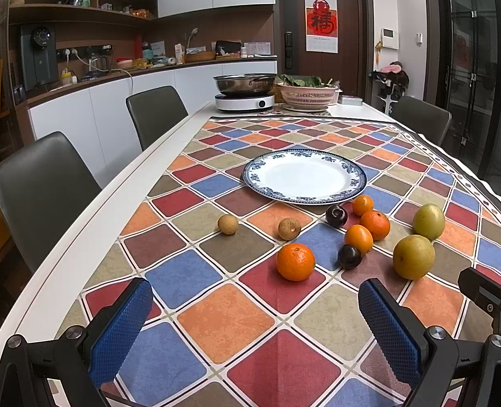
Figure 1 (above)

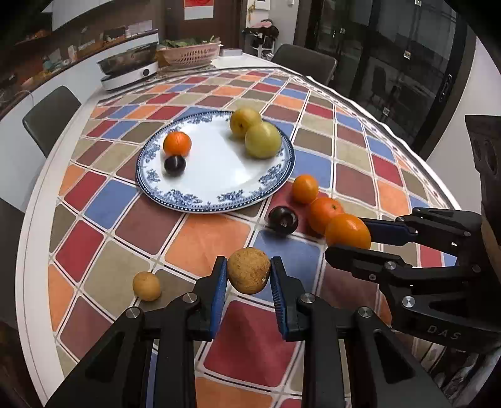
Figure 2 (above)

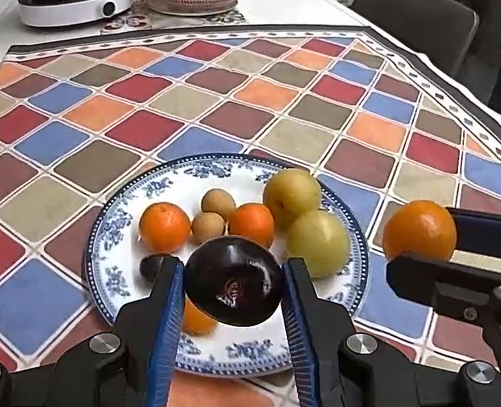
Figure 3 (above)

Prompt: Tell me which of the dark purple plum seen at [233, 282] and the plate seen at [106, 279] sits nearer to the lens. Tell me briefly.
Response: Looks like the dark purple plum.

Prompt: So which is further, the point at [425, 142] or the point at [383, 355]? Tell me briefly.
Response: The more distant is the point at [425, 142].

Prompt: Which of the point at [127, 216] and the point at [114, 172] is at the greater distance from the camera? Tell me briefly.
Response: The point at [114, 172] is the farther one.

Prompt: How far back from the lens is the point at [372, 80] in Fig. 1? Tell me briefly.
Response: The camera is 81.0 inches from the point at [372, 80] in Fig. 1.

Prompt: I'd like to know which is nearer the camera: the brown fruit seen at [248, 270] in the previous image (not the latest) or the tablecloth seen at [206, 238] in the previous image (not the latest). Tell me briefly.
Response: the brown fruit

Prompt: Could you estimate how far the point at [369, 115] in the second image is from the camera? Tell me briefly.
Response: I'd estimate 16.6 inches.

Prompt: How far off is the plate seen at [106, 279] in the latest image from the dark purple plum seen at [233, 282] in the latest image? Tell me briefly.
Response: Straight line: 7.6 inches.

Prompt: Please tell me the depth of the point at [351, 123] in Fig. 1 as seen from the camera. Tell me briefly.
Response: Approximately 31.4 inches.

